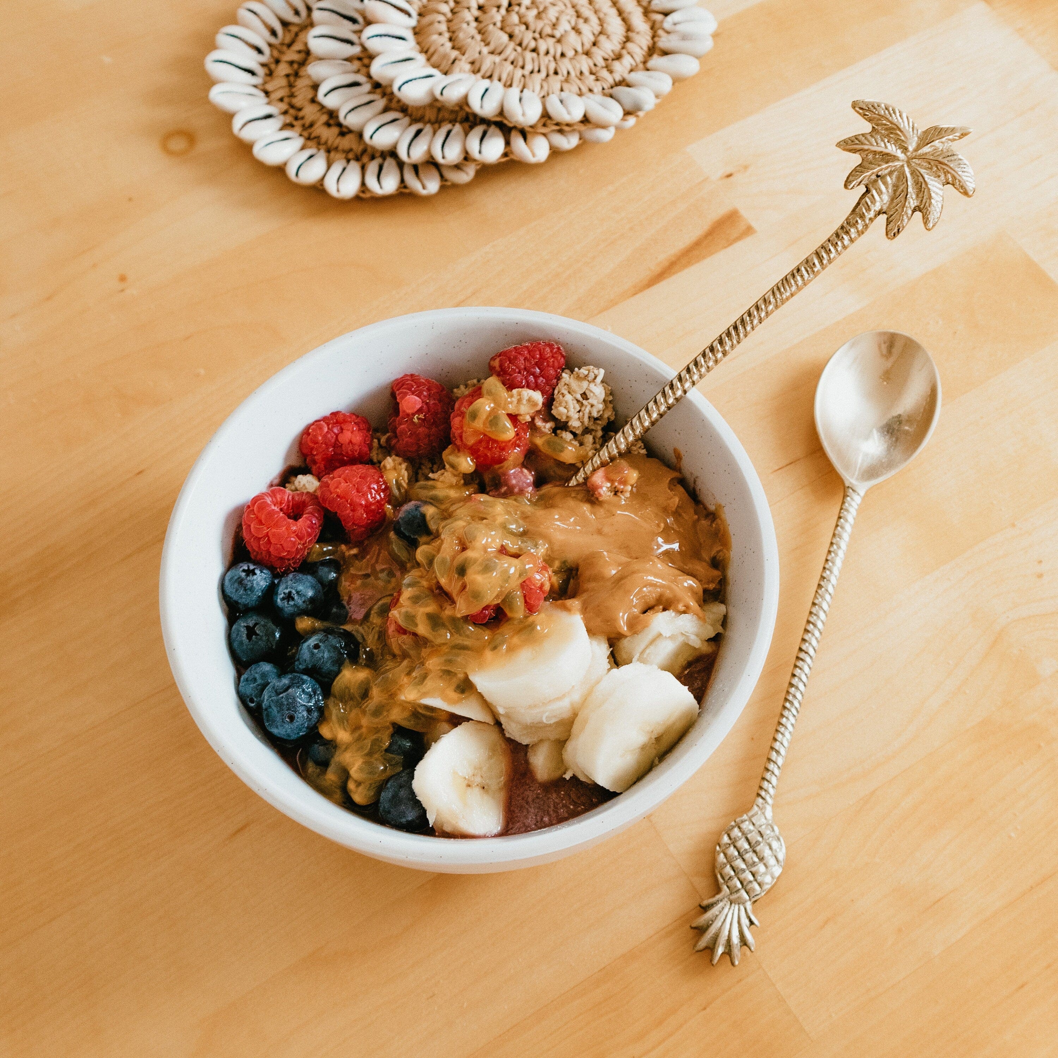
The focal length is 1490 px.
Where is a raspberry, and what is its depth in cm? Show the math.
Location: (281, 527)
Edges: (254, 560), (310, 492)
Size in the image = sqrt((310 - 254)^2 + (560 - 492)^2) = 88 px
Actual size ≈ 2.1 cm
Depth = focal length * actual size / size in the image = 1490 * 2.1 / 88 = 35.6 cm
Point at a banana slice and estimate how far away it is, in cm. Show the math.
Location: (628, 725)
Edges: (577, 776), (675, 678)
Size in the image = sqrt((675 - 577)^2 + (776 - 678)^2) = 139 px
Actual size ≈ 3.2 cm
Depth = focal length * actual size / size in the image = 1490 * 3.2 / 139 = 34.3 cm
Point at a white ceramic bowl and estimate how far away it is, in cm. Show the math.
Location: (368, 393)
Edges: (165, 566), (774, 549)
Size in the image = sqrt((774 - 165)^2 + (566 - 549)^2) = 609 px
Actual size ≈ 14.6 cm
Depth = focal length * actual size / size in the image = 1490 * 14.6 / 609 = 35.7 cm
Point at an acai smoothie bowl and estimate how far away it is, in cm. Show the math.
Location: (466, 588)
Edges: (161, 601), (774, 576)
Size in the image = sqrt((774 - 161)^2 + (601 - 576)^2) = 614 px
Actual size ≈ 14.7 cm
Depth = focal length * actual size / size in the image = 1490 * 14.7 / 614 = 35.7 cm
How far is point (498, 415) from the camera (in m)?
0.363
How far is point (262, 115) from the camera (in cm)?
46.6
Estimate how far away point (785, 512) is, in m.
0.423
